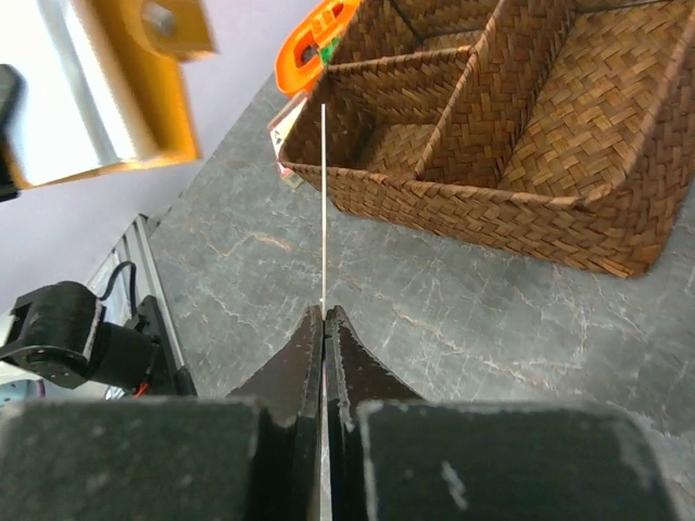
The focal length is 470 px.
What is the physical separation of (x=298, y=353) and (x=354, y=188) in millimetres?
247

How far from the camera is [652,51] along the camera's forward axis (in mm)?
297

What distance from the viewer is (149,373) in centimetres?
48.8

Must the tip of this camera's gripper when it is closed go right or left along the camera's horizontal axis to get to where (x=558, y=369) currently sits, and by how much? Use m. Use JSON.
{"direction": "right", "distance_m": 0.120}

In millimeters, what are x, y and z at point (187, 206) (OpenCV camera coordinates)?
(-221, -74, 639)

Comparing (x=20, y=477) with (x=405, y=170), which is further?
(x=405, y=170)

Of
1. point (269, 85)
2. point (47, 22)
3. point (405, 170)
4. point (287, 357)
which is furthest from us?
point (269, 85)

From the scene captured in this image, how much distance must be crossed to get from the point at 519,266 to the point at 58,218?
674 millimetres

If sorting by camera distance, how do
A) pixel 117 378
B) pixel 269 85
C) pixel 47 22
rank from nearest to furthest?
pixel 47 22 < pixel 117 378 < pixel 269 85

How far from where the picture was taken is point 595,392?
0.239 metres

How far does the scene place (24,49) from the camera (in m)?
0.226

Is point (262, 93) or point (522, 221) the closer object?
point (522, 221)

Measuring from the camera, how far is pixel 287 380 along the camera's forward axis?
0.282 feet

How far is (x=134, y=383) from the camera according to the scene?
48.4 cm

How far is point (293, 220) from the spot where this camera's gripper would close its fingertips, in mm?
324

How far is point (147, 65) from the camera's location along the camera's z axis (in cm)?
18.9

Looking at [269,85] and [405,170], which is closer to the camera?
[405,170]

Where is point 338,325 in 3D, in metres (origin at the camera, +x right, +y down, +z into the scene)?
(-0.003, 0.017, 0.123)

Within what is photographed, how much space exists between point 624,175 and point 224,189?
18.94 inches

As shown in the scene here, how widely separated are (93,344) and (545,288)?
40.3 cm

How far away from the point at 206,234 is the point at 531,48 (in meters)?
0.406

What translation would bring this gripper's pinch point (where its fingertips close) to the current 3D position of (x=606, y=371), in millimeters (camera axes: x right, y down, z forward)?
(138, 39, 91)

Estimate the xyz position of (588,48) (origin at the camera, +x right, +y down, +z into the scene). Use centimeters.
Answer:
(16.5, -14.6, 32.7)

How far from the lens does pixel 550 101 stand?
32.8 centimetres

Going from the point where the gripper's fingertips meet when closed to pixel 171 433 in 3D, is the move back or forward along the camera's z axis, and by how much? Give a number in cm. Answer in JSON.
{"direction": "back", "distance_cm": 11.7}

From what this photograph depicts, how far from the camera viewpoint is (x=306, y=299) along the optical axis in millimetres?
405

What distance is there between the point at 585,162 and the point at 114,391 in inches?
21.32
